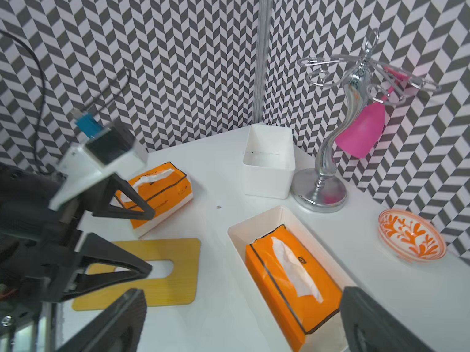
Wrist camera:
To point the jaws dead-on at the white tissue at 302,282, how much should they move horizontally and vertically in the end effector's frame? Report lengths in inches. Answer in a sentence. In gripper coordinates, pointing the fingers straight at the white tissue at 302,282 calls for a shift of 4.2 inches to the right and 7.0 inches down.
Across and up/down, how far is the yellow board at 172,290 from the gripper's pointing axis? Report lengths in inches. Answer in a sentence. In the gripper's frame, pointing the fingers straight at the yellow board at 172,290 calls for a shift of 4.1 inches to the left and 9.8 inches down.
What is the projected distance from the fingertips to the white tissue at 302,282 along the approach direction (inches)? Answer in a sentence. Ignoring sideways offset, the white tissue at 302,282 is ahead of the fingertips along the approach axis by 5.7 inches.
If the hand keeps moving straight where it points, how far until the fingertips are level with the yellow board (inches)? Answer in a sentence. Along where the gripper points, the separation between its tips and the yellow board is 7.1 inches.
